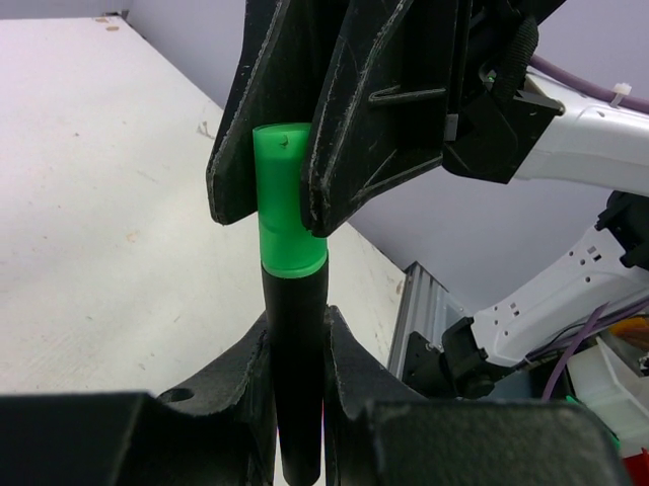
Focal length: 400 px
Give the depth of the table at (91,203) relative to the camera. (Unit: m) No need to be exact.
About 0.43 metres
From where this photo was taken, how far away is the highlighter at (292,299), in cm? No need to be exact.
About 9 centimetres
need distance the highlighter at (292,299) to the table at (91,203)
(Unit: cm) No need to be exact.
About 43 centimetres
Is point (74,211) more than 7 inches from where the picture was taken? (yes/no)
Yes
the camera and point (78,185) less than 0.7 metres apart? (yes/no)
Yes
